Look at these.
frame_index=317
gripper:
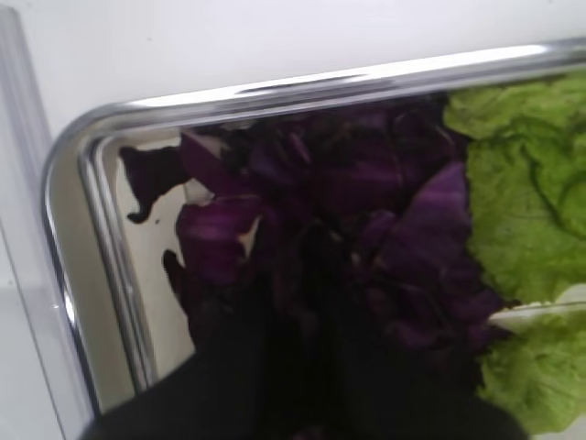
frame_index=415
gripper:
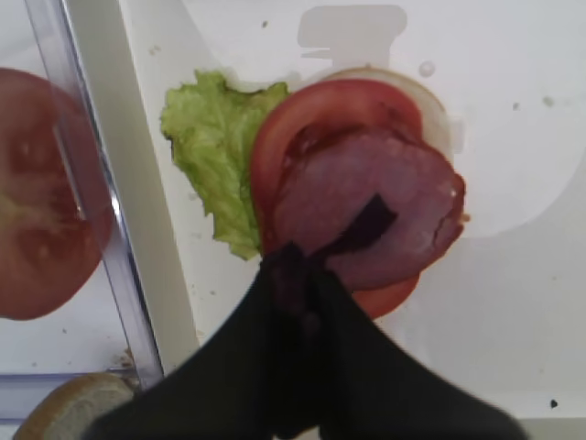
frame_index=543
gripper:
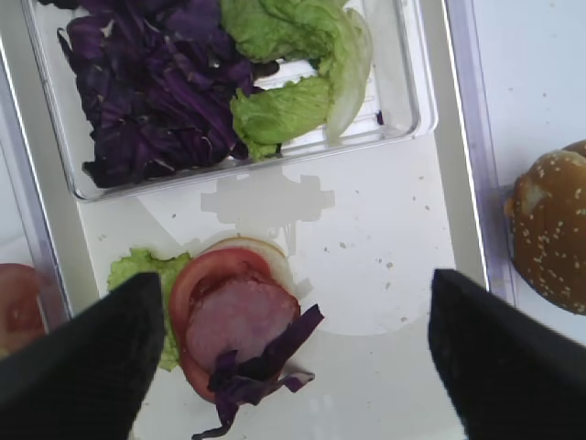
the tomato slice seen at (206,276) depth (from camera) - 0.257 m.
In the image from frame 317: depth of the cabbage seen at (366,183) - 0.122 m.
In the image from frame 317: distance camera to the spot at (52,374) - 0.173 m.
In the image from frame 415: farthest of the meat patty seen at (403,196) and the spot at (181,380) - The meat patty seen at (403,196).
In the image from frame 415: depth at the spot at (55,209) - 0.173 m.
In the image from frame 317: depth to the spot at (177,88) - 0.147 m.
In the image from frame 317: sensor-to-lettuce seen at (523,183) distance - 0.128 m.
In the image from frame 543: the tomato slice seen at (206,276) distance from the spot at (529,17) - 0.252 m.
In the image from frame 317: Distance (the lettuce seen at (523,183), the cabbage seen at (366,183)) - 0.046 m.
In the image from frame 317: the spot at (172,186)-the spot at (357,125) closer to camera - The spot at (357,125).
